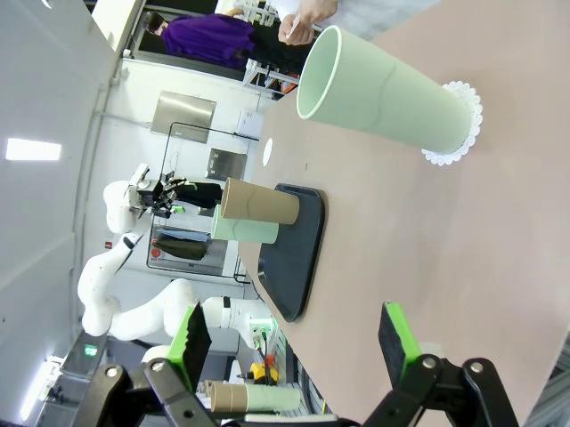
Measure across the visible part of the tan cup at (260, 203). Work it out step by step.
True size: about 7.0 cm
Edge pixels: (257, 220), (264, 187)
Size in the image = sqrt((264 - 257)^2 + (220 - 187)^2) = 34 px
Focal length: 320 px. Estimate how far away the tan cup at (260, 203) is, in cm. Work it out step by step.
Distance from the camera = focal length * true size / size in the image = 320 * 7.0 / 34 = 65.9 cm
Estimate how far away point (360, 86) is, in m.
0.227
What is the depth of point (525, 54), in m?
0.210
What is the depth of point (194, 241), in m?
4.367
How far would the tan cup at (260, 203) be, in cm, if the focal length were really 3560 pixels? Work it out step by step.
Distance from the camera = focal length * true size / size in the image = 3560 * 7.0 / 34 = 732.9 cm
